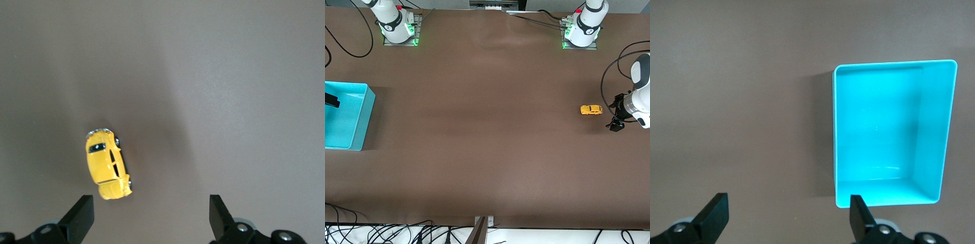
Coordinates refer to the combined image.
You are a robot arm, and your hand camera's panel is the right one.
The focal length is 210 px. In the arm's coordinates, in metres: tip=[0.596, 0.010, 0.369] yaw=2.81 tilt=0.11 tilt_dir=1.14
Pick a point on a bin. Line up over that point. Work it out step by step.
Bin: pixel (932, 133)
Going straight down, the gripper lands at: (800, 114)
Offset right in the image ≈ 0.307 m
Offset up in the image ≈ -0.036 m
Image right, in the arm's axes = (cos(yaw), sin(yaw)) = (cos(2.81), sin(2.81)) = (-0.946, 0.326)
Image up, in the arm's axes = (-sin(yaw), cos(yaw)) = (-0.326, -0.946)
Move = offset right · image right + offset up · image up = 0.307 · (-0.946, 0.326) + (-0.036) · (-0.326, -0.946) = (-0.279, 0.134) m
Goal = tip + move = (0.596, 0.010) + (-0.279, 0.134) = (0.317, 0.144) m
Length of the move = √((-0.279)² + 0.134²) = 0.310 m
Lined up to begin with (within 0.02 m)? 0.310 ≥ 0.02, so no
